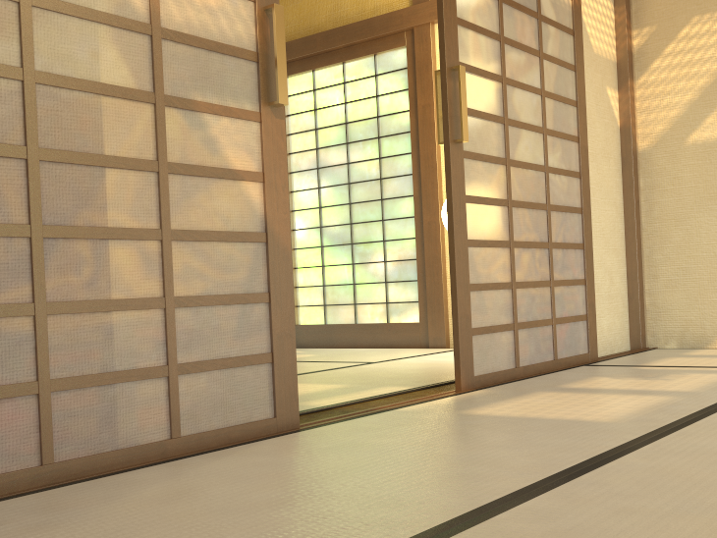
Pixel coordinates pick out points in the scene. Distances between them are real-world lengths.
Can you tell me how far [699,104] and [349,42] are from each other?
2591mm

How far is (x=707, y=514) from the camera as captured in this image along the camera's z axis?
4.78ft

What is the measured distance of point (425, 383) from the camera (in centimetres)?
375

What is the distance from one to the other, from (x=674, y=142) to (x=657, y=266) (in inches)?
28.4

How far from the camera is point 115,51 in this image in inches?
88.6

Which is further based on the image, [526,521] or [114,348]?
[114,348]

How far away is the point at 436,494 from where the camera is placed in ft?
5.63

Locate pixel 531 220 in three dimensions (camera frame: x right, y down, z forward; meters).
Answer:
(0.79, -0.22, 3.97)

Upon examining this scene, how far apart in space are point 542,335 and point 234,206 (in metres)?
1.96

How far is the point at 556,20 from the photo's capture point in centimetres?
427

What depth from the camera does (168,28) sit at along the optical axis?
2383 millimetres

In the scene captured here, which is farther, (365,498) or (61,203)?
(61,203)

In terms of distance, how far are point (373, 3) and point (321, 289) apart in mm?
2138

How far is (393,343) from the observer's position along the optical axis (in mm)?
6238

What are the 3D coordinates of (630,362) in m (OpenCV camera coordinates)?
(1.33, 0.46, 4.21)

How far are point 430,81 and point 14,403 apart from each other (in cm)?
447

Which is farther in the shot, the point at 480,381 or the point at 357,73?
the point at 357,73

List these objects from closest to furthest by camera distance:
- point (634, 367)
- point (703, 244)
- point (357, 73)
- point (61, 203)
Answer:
point (61, 203) → point (634, 367) → point (703, 244) → point (357, 73)

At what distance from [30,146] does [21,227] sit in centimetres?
19

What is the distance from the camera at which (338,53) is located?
21.4 feet

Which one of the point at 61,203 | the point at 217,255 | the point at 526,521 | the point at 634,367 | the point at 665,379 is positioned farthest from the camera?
the point at 634,367

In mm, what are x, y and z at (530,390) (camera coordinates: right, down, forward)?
(664, 467, 3318)

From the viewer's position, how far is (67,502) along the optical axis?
1828mm
